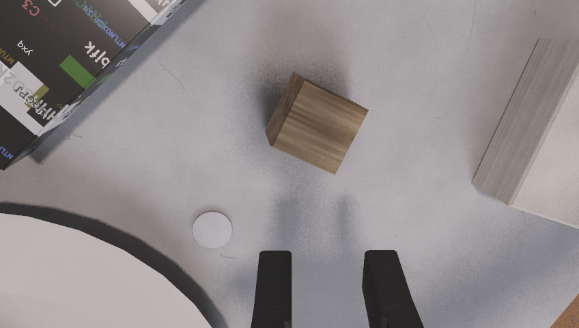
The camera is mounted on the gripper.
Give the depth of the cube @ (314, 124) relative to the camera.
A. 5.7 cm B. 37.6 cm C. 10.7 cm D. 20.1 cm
D.
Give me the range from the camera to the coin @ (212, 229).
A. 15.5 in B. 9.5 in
B.
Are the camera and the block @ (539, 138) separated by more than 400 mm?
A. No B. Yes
A.
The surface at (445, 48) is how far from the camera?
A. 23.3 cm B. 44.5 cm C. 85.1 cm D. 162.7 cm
A.
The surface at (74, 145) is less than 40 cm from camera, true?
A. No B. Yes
B.
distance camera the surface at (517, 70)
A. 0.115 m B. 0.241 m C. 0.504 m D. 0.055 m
B.
